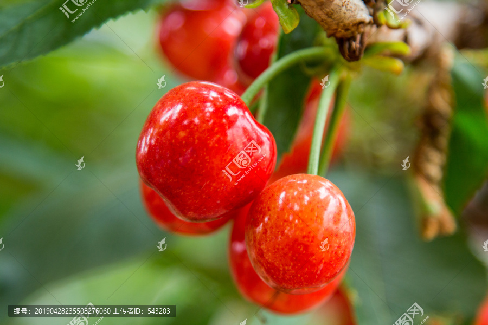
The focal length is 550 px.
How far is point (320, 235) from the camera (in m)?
0.089
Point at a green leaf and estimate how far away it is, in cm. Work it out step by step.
Pixel: (288, 87)
Opposite edges: (277, 158), (303, 12)
Span in pixels = sqrt((303 - 277)**2 + (158 - 12)**2) = 148 px
Physical span ~ 3.1 cm
Depth = focal length * physical span / span in pixels = 550 * 3.1 / 148 = 11.5 cm
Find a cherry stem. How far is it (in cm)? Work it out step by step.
Pixel: (321, 123)
Opposite edges: (310, 173), (333, 73)
Span in pixels = sqrt((333 - 310)**2 + (173 - 73)**2) = 103 px
Physical span ~ 1.9 cm
Depth = focal length * physical span / span in pixels = 550 * 1.9 / 103 = 10.1 cm
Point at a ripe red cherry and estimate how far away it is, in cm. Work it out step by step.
Pixel: (204, 151)
Opposite edges: (159, 99), (248, 202)
Span in pixels = sqrt((248 - 159)**2 + (202 - 99)**2) = 136 px
Physical span ~ 2.2 cm
Depth = focal length * physical span / span in pixels = 550 * 2.2 / 136 = 8.9 cm
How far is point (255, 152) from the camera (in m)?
0.091
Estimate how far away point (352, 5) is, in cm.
9.3
